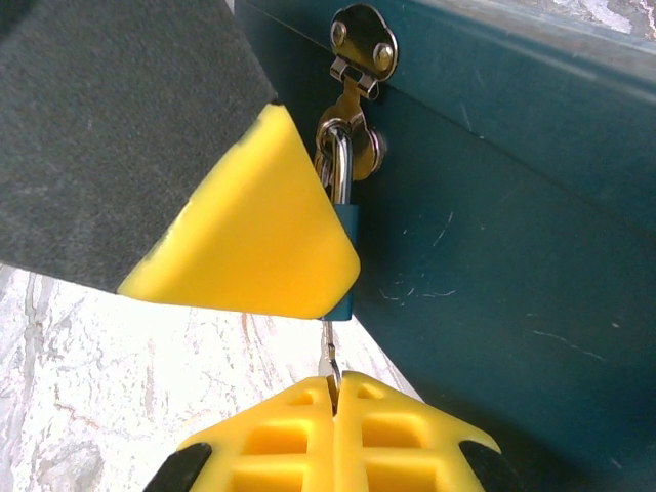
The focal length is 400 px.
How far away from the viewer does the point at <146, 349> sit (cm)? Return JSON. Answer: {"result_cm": 21.7}
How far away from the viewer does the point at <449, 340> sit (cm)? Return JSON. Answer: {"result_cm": 8.5}
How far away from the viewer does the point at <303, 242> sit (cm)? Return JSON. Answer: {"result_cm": 7.0}
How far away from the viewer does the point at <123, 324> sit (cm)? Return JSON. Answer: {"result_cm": 23.1}
